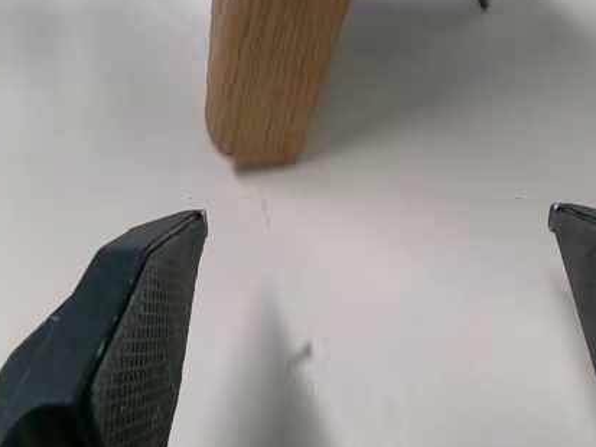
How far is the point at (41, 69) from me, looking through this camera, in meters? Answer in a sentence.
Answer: Seen from the camera, the point at (41, 69) lies at a depth of 0.218 m.
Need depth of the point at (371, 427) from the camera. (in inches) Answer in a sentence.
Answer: From the lens, the point at (371, 427) is about 4.6 in away.
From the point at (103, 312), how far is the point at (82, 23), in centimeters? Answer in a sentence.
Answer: The direct distance between the point at (103, 312) and the point at (82, 23) works out to 20.6 cm.
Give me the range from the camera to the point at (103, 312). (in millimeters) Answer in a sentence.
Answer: Looking through the camera, the point at (103, 312) is about 68 mm away.
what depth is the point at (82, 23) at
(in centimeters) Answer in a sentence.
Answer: The distance between the lens and the point at (82, 23) is 23.7 cm.
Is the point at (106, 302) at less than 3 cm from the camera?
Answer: no
